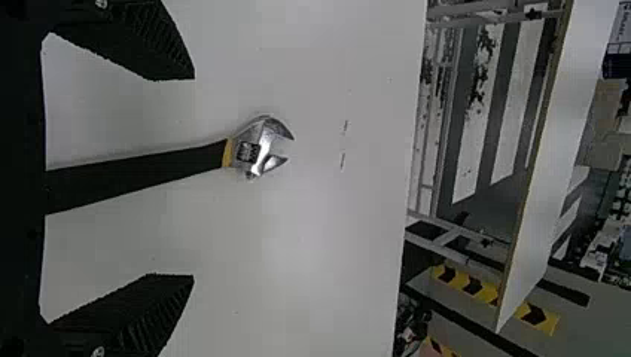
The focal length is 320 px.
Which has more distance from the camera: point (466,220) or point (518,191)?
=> point (518,191)
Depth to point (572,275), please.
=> 2.23 metres
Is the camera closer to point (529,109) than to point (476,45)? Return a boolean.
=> false
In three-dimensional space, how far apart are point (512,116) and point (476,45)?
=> 1.07 metres
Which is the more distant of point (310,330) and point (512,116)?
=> point (512,116)
